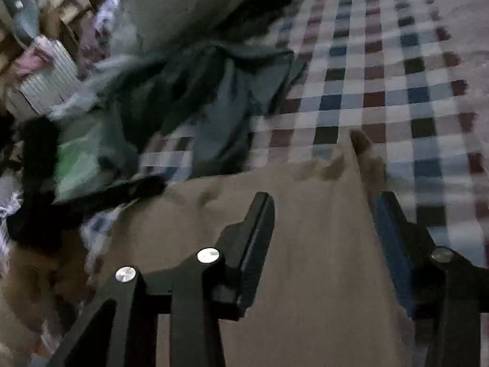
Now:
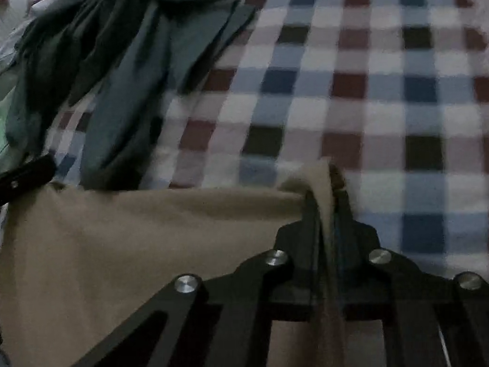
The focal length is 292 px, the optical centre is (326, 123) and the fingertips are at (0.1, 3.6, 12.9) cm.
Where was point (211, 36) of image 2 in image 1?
[280, 79]
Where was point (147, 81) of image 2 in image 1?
[241, 108]
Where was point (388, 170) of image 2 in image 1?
[403, 139]
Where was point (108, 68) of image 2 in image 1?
[199, 106]
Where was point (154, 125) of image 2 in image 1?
[249, 136]
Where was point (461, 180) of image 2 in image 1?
[447, 138]
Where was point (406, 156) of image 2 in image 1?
[412, 130]
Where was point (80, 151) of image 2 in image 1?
[183, 161]
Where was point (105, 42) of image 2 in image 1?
[198, 87]
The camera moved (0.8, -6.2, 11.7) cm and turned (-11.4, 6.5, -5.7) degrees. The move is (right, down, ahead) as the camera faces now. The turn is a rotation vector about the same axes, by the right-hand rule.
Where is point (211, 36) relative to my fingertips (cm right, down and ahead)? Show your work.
Same point in image 1: (280, 79)
Lens distortion: too large to triangulate
Depth ≈ 23.4 cm
Right of the camera ≈ -10.1 cm
Down from the camera ≈ -7.7 cm
From the fingertips = (right, down, depth) - fingertips = (-10.1, -7.7, 23.4) - (0.1, 3.6, 12.9) = (-10.2, -11.3, 10.5) cm
Between the fingers? no
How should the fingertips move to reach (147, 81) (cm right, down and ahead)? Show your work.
Same point in image 1: (241, 108)
Lens distortion: too large to triangulate
Depth ≈ 19.4 cm
Right of the camera ≈ -13.9 cm
Down from the camera ≈ -3.3 cm
From the fingertips = (right, down, depth) - fingertips = (-13.9, -3.3, 19.4) - (0.1, 3.6, 12.9) = (-14.0, -6.9, 6.5) cm
Between the fingers? no
